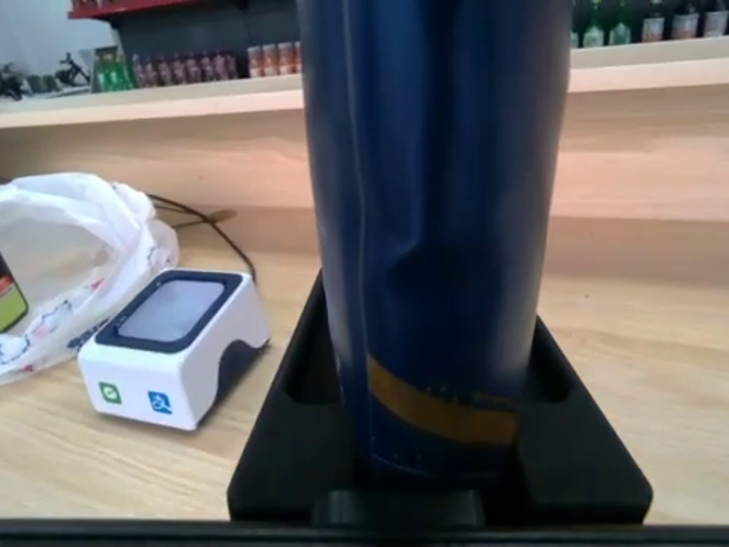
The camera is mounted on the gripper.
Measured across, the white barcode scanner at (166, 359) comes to 13.9 cm.
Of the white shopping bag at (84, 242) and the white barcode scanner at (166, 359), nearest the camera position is the white barcode scanner.
